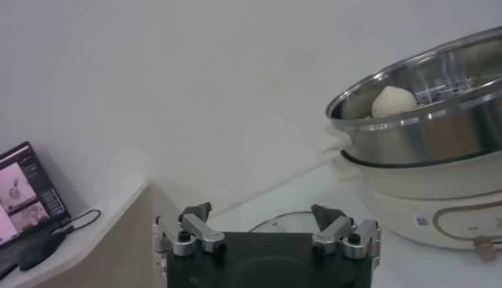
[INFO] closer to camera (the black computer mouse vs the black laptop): the black computer mouse
